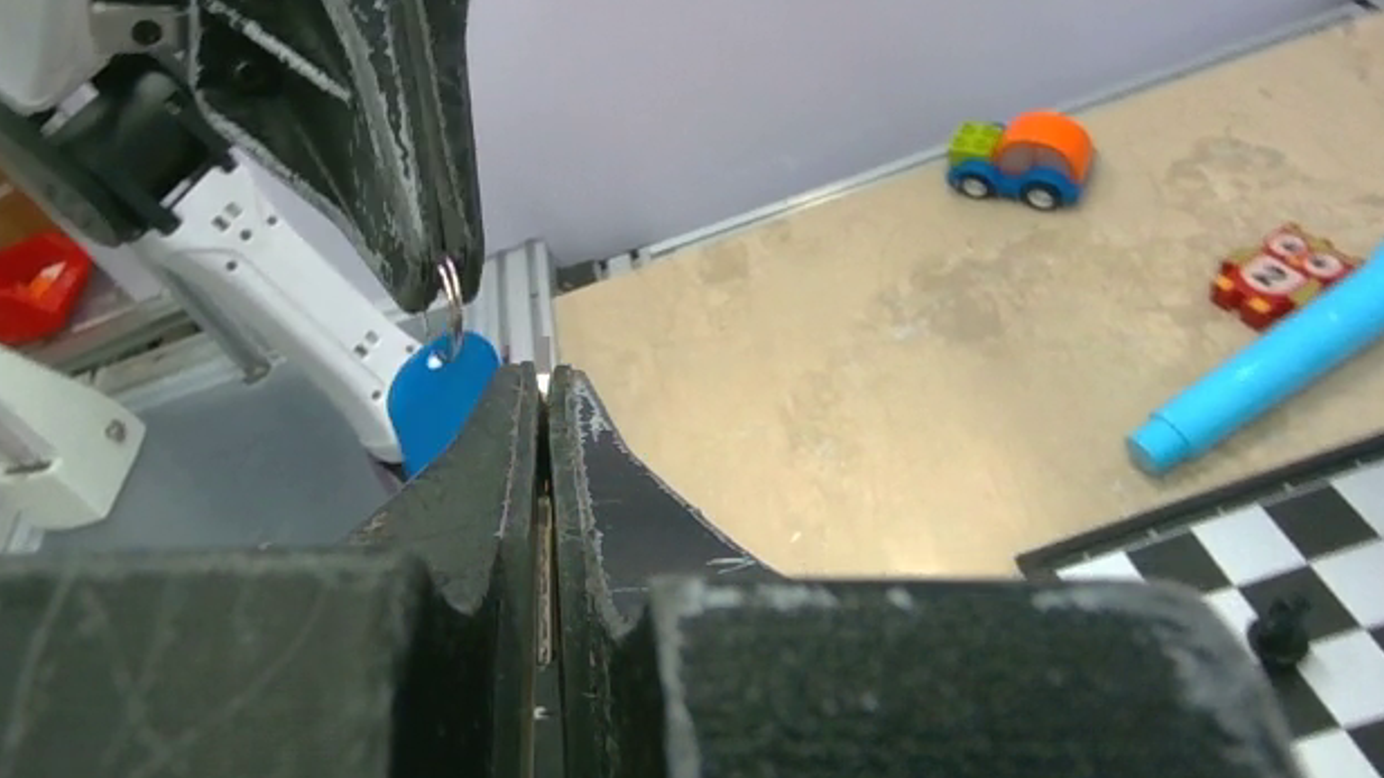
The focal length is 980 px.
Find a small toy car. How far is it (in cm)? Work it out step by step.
Location: (1021, 160)
Opposite edges: (1013, 196), (1027, 114)
Size in the image = √((1027 − 1013)² + (196 − 114)²) = 83 px
Real size ≈ 6.0 cm
Distance from the camera = focal length × real size / size in the image = 980 × 6.0 / 83 = 70.8 cm
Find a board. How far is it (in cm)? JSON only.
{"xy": [1351, 530], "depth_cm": 47.6}
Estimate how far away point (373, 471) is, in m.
0.776
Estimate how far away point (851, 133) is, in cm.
84.2
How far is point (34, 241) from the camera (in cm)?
126.4
